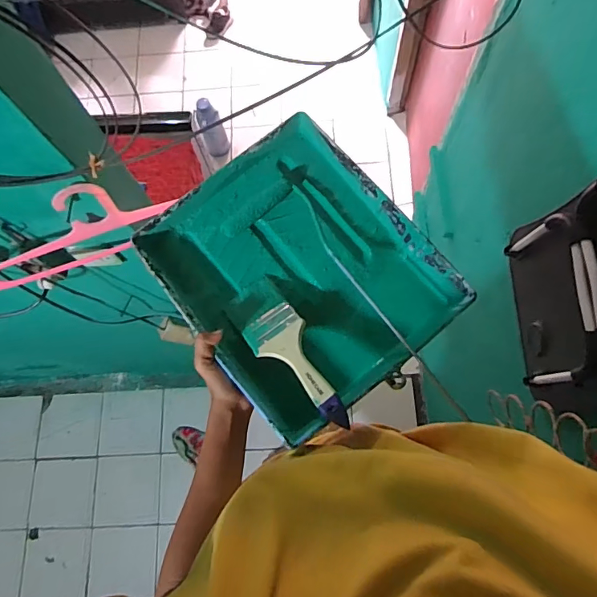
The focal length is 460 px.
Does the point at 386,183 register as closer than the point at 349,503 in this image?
No

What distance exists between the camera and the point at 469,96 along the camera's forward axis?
135.4 centimetres

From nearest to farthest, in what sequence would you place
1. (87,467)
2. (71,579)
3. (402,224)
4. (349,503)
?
(349,503) → (402,224) → (71,579) → (87,467)

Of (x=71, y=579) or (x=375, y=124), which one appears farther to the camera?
(x=375, y=124)

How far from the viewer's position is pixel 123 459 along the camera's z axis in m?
2.218

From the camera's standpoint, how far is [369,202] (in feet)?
1.988

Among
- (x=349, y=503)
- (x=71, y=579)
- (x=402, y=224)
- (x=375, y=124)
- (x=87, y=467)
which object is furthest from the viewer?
(x=375, y=124)

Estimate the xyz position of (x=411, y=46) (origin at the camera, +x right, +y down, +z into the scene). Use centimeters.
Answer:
(56.1, -125.1, 226.6)

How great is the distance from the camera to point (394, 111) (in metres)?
2.708

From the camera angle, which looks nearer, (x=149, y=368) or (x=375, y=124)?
(x=149, y=368)

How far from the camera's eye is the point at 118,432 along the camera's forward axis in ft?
7.417

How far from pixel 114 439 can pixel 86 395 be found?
0.899ft

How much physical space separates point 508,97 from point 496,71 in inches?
3.79

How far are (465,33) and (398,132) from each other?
3.259 ft

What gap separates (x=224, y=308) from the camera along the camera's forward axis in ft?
1.890

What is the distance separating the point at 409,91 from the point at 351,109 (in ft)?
1.296

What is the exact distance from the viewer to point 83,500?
2.168 meters

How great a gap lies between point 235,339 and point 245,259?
4.24 inches

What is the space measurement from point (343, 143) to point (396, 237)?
2.308 metres

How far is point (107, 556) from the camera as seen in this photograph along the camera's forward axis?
205.5 cm

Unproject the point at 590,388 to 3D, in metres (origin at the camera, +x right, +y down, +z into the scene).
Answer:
(0.488, 0.151, 0.760)

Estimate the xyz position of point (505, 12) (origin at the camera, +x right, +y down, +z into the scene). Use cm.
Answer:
(49.8, -68.7, 109.4)

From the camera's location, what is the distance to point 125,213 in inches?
30.25
